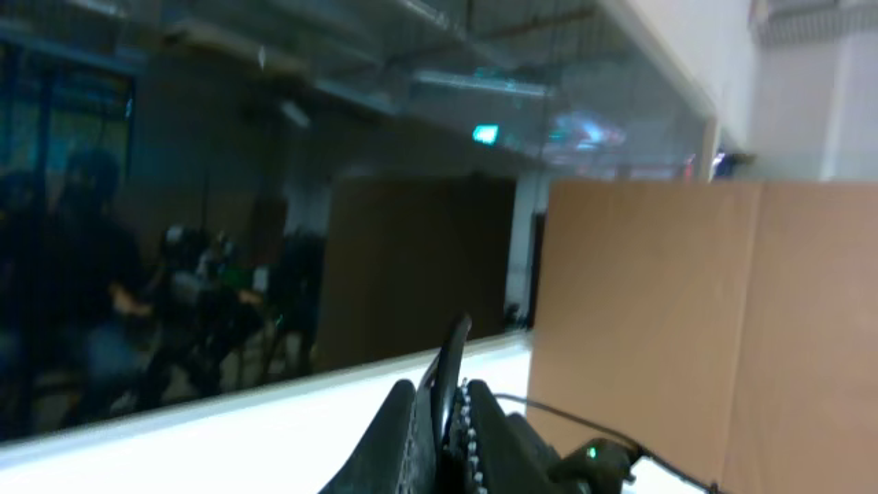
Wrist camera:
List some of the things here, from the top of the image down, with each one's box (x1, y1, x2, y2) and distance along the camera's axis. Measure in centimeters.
1. dark glass window: [0, 44, 134, 173], 43.7 cm
2. brown cardboard panel: [317, 178, 516, 370], 81.6 cm
3. brown cardboard panel: [528, 181, 760, 480], 91.1 cm
4. brown cardboard panel: [723, 184, 878, 494], 74.3 cm

